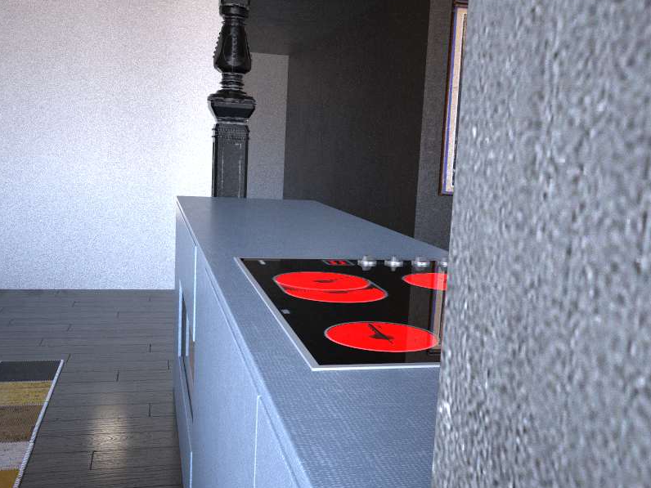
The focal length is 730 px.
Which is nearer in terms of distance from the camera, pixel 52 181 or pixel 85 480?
pixel 85 480

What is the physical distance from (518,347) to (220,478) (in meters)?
1.01

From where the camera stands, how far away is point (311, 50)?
9508 millimetres

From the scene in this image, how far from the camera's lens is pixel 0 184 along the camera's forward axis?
494cm

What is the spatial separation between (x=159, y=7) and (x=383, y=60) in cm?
223

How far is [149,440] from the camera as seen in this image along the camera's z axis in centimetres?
262

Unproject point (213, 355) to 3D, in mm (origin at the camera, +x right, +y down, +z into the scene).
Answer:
(-199, 197, 1284)

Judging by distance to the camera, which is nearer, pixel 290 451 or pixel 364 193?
pixel 290 451

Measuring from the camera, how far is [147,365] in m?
3.49

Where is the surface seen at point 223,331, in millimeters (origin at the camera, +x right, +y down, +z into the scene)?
(-155, 134, 1110)

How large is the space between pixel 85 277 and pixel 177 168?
1.00 metres

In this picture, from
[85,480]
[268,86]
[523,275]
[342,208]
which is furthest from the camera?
[268,86]

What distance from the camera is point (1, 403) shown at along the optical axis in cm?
290

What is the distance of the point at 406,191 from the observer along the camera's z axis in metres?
5.86

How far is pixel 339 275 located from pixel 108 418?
1.81 m

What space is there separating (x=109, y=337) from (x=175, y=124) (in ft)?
5.89

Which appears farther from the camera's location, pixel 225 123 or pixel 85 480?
pixel 225 123

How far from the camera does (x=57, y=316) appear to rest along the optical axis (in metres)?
4.35

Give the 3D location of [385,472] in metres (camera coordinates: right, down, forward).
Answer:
(0.04, 0.17, 0.54)

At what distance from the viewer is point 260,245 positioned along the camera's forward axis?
1725 millimetres

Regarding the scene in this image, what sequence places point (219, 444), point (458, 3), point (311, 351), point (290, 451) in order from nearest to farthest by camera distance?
point (290, 451) < point (311, 351) < point (219, 444) < point (458, 3)

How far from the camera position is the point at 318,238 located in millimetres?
1923

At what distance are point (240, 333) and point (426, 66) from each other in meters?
4.89
